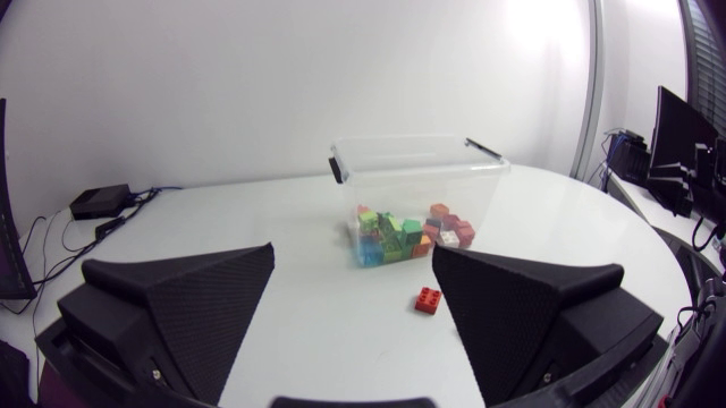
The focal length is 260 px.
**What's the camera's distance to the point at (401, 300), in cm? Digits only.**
35.3

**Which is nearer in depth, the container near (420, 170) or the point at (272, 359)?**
point at (272, 359)

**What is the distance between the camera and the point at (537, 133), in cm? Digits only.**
90.8

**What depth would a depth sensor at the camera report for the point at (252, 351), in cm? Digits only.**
26.3

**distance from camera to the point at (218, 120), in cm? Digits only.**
63.5

